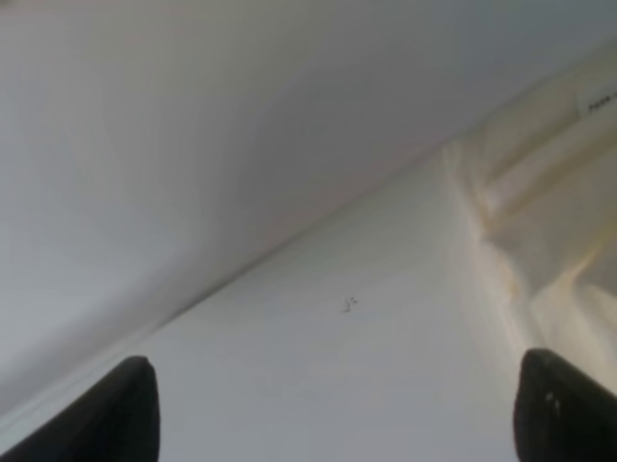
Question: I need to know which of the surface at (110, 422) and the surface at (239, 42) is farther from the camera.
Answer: the surface at (239, 42)

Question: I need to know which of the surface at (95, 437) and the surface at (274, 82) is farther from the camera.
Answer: the surface at (274, 82)

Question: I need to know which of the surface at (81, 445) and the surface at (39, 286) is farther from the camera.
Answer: the surface at (39, 286)

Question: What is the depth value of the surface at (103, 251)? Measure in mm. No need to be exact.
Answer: 127 millimeters

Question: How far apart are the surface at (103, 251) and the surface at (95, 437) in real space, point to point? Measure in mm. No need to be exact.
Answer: 45 millimeters

